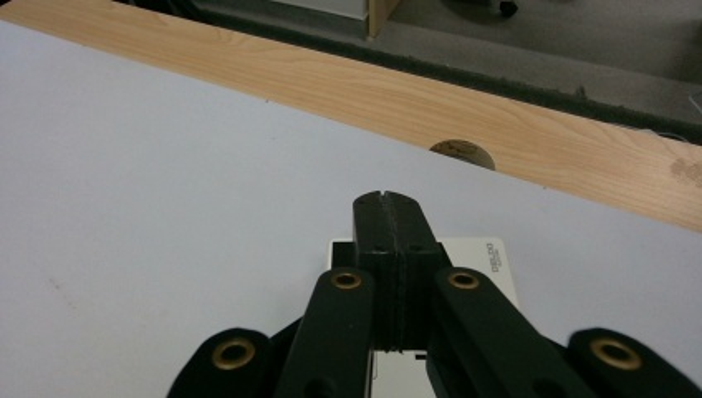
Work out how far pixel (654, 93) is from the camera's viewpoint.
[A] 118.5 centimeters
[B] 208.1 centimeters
[A]
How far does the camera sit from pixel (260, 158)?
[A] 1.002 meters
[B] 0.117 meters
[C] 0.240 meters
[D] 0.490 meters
[C]
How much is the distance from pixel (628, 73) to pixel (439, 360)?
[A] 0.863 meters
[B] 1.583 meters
[B]
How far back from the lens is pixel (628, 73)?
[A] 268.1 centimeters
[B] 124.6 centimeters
[B]
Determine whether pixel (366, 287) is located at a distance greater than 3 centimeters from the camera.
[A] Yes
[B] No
[A]
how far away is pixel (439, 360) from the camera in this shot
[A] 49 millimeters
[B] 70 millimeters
[B]
